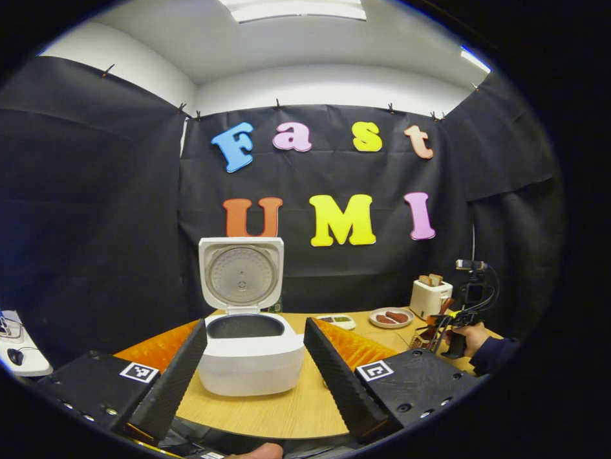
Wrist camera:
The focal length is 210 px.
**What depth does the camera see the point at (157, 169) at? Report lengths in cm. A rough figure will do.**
81 cm

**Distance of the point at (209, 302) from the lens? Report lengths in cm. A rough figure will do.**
49 cm

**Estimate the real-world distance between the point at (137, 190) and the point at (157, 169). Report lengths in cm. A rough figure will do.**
19 cm

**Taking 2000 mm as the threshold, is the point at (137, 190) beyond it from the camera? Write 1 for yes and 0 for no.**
0

